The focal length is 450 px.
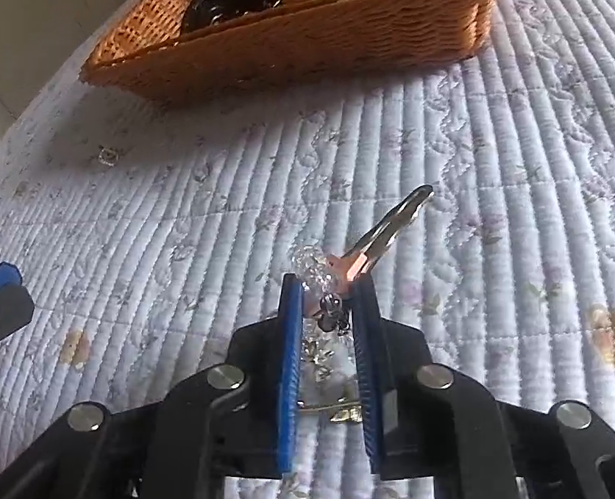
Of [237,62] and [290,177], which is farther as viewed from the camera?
[237,62]

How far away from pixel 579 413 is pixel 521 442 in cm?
1.1

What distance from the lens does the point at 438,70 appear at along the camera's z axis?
0.228 meters

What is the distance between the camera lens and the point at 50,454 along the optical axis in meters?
0.062

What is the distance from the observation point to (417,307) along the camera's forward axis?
0.156 meters

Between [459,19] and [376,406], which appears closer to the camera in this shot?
[376,406]

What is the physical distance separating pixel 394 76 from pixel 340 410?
179mm

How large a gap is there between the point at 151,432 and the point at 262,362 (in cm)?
2.7

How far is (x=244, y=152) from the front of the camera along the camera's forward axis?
243mm

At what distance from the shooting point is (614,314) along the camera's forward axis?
12.4cm

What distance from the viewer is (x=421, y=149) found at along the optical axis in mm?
198

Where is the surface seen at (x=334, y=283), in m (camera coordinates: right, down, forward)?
(0.008, 0.010, 0.133)

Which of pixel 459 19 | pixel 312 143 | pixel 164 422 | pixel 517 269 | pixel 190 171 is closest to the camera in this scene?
pixel 164 422

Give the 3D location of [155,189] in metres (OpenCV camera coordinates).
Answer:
(-0.090, -0.033, 0.258)

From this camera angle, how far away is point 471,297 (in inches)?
5.89

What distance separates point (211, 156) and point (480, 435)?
22.2cm

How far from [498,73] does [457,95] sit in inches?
1.08

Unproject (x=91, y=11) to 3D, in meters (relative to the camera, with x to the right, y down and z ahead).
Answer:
(-0.750, -0.775, 1.258)

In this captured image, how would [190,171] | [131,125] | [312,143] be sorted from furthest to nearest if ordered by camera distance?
[131,125], [190,171], [312,143]

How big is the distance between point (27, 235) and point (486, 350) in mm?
305

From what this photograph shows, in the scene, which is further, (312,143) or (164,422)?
(312,143)

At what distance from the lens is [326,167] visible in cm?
21.3

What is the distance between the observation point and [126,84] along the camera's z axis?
270mm
